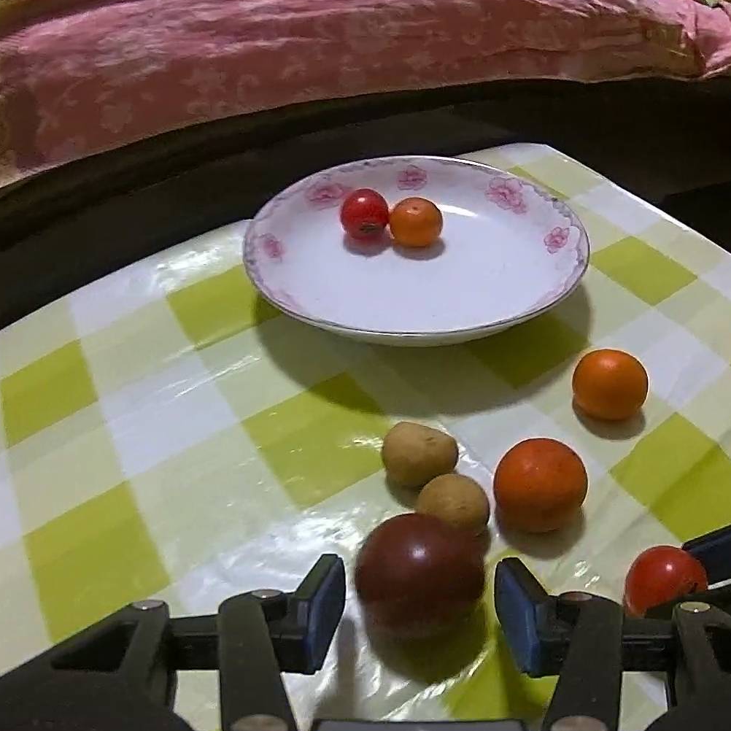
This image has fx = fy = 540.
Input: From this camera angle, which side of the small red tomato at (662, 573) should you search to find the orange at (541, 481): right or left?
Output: Left
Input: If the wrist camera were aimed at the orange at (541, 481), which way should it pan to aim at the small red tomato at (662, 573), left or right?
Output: Right
